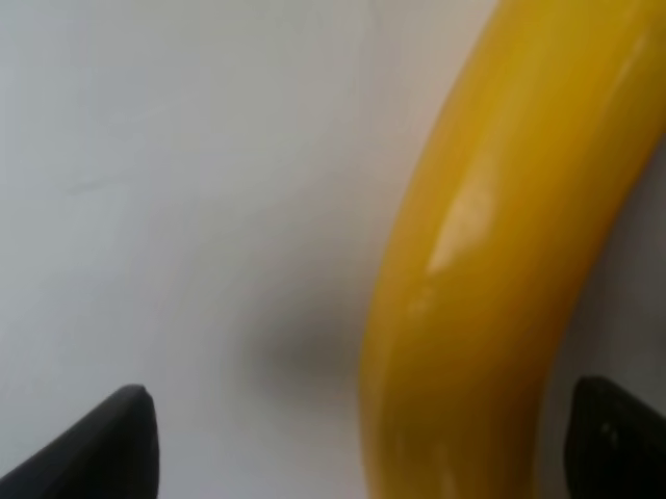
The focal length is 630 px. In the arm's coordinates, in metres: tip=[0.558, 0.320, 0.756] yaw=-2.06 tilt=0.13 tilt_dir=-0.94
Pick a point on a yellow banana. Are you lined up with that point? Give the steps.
Yellow banana: pixel (548, 127)
Where the gripper would land: (343, 337)
Error right in the picture ~ 0.034 m
Error up in the picture ~ 0.053 m
Picture right, in the arm's axes = (cos(yaw), sin(yaw)) = (cos(-2.06), sin(-2.06)) = (-0.470, -0.883)
Picture up, in the arm's axes = (-sin(yaw), cos(yaw)) = (0.883, -0.470)
Move = error right * picture right + error up * picture up = 0.034 * (-0.470, -0.883) + 0.053 * (0.883, -0.470) = (0.031, -0.055) m
Target = tip + move = (0.558, 0.320) + (0.031, -0.055) = (0.589, 0.265) m
Distance to move = sqrt(0.031**2 + (-0.055)**2) = 0.063 m
Lined up (within 0.02 m)? 0.063 >= 0.02, so no
